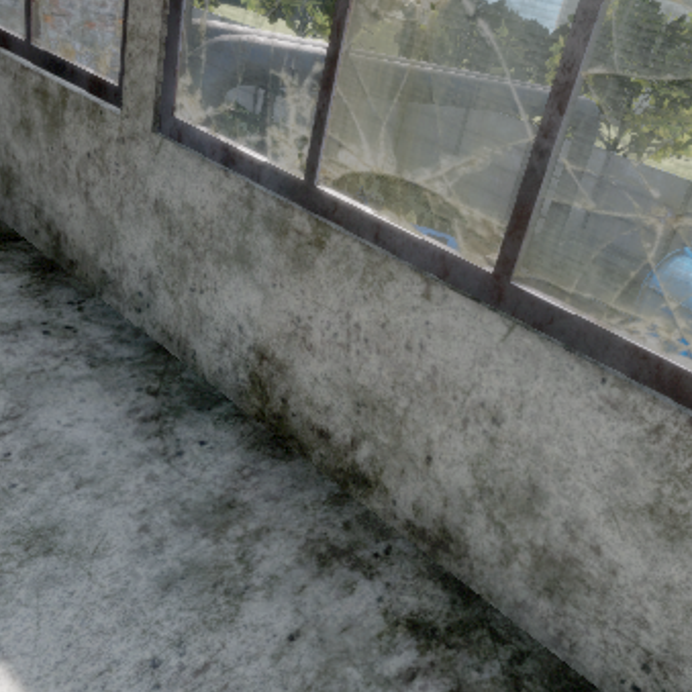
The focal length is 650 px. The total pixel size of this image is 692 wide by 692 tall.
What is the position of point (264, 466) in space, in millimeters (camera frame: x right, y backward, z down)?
(-246, -2199, 381)

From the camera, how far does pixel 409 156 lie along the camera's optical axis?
2577 centimetres

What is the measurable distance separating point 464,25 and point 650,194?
49.1 ft

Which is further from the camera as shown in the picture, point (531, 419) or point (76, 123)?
point (76, 123)

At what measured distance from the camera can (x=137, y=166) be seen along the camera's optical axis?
256 cm

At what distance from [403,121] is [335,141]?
3809 millimetres

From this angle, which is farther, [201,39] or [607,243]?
[607,243]

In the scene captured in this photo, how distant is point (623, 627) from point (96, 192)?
247cm

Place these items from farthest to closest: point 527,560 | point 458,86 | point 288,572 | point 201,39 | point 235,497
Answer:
point 458,86, point 201,39, point 235,497, point 288,572, point 527,560

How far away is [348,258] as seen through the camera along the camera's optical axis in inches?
75.7

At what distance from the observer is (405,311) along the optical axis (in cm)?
182

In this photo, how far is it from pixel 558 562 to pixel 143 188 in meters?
1.96

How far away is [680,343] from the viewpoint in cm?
1349

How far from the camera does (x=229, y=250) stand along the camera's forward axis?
229 centimetres

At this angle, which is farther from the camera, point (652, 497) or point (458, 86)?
point (458, 86)

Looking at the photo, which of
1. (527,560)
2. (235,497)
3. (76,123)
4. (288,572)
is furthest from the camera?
(76,123)

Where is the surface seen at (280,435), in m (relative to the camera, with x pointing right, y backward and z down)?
(-0.21, -2.33, 0.30)

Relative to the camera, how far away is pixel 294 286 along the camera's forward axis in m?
2.11

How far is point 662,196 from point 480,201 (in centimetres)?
682

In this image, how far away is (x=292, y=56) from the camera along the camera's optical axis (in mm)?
8258

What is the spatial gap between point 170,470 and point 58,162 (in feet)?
5.27

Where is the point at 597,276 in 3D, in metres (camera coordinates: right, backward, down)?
(8.33, -20.47, -2.32)

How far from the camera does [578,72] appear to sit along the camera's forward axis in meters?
1.35
